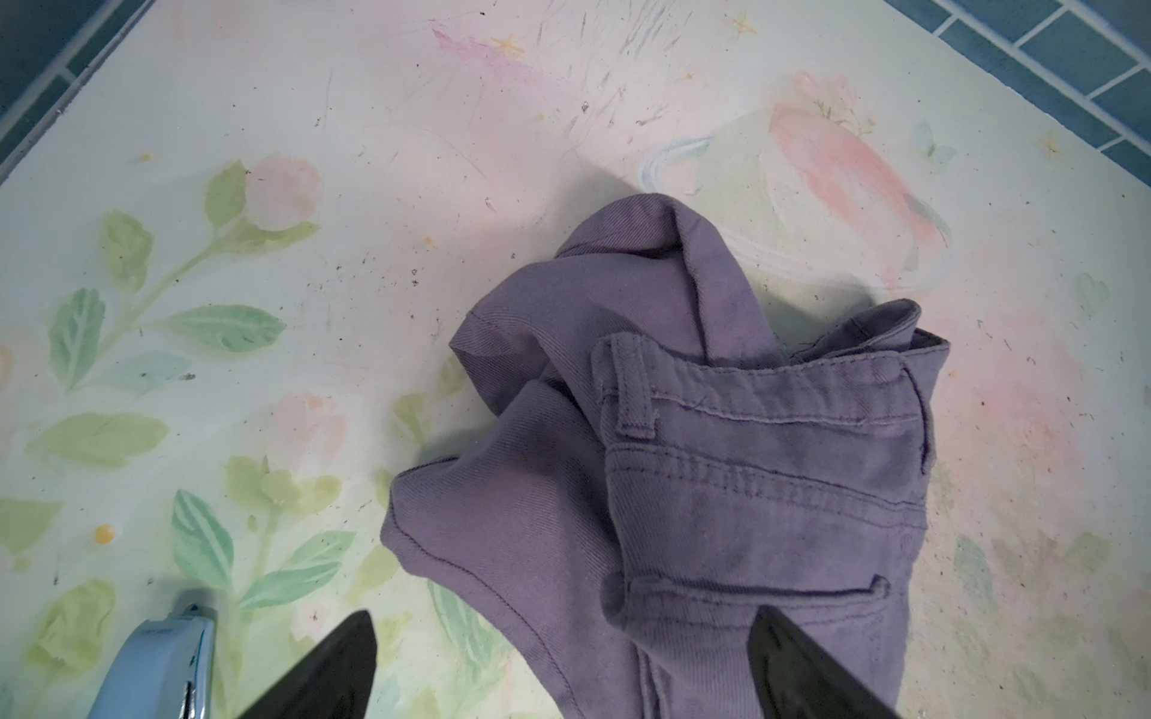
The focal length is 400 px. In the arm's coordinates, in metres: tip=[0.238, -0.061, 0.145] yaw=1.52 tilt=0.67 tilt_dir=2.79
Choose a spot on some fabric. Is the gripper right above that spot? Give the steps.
Fabric: pixel (693, 477)
Going straight down, the gripper lands at: (508, 542)
Error right in the picture ≈ 0.053 m
Error up in the picture ≈ 0.030 m
Picture right, in the arm's axes = (cos(yaw), sin(yaw)) = (cos(1.52), sin(1.52)) = (0.051, 0.999)
Picture up, in the arm's axes = (-sin(yaw), cos(yaw)) = (-0.999, 0.051)
Move = error right × picture right + error up × picture up = 0.053 × (0.051, 0.999) + 0.030 × (-0.999, 0.051) = (-0.027, 0.054) m
Target = tip + move = (0.238, -0.061) + (-0.027, 0.054) = (0.211, -0.007) m
Length of the move = √((-0.027)² + 0.054²) = 0.060 m
Lined up (within 0.02 m)? 0.060 ≥ 0.02, so no
